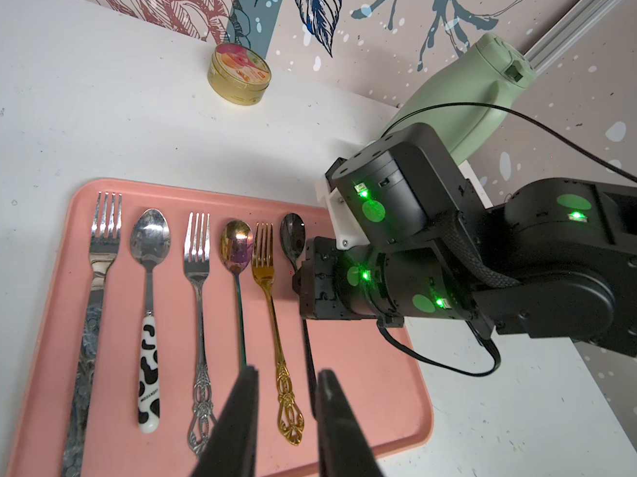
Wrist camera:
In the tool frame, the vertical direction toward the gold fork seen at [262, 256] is down.
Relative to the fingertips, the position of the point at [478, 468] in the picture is lower.
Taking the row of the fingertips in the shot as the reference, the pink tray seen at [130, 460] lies below it.
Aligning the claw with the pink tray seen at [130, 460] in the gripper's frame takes 11.8 centimetres left and 18.4 centimetres down.
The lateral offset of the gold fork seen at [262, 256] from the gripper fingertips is 3.3 centimetres left.
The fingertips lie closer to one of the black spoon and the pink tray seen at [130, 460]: the pink tray.
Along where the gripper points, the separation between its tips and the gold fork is 25.2 centimetres.
